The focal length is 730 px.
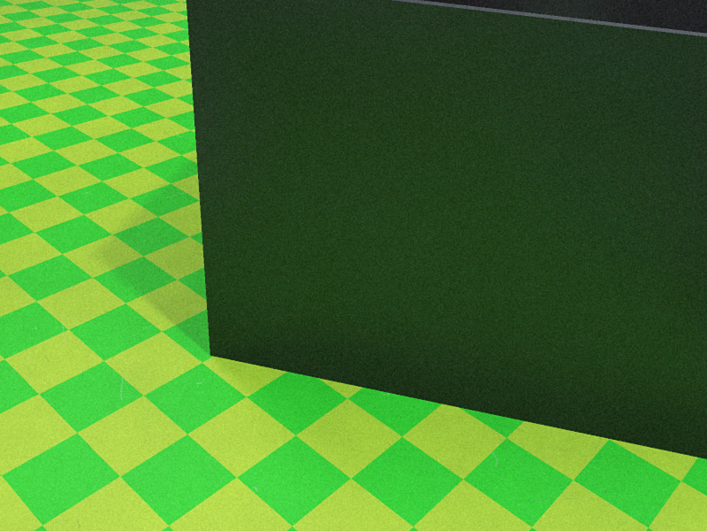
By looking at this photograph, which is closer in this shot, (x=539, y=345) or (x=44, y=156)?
(x=539, y=345)

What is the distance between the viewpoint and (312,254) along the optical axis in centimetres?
38.8

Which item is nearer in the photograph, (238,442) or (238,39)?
(238,39)

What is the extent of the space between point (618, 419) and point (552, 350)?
5.7 centimetres

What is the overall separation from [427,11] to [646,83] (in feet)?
0.315

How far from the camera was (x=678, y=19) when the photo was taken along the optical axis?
64.6 centimetres

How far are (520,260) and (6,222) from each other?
40.4 cm

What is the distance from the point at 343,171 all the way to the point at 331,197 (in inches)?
0.65

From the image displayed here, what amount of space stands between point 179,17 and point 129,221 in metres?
0.592

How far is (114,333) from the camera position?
0.458m

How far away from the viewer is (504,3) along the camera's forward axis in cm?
67.3

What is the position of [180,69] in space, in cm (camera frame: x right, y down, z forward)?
(-20.7, -23.4, 87.4)

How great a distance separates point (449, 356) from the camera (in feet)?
1.320

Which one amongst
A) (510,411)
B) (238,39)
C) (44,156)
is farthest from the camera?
(44,156)

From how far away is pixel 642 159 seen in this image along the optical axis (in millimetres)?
320

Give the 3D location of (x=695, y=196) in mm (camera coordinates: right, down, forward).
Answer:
(151, -30, 323)

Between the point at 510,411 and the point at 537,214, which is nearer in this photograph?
the point at 537,214

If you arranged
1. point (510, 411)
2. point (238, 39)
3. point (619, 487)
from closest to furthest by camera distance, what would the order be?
point (238, 39), point (619, 487), point (510, 411)

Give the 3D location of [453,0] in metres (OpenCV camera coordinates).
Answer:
(0.094, -0.247, 0.682)

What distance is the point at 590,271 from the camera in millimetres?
354

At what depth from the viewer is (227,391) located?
42.1 centimetres

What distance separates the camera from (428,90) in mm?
326
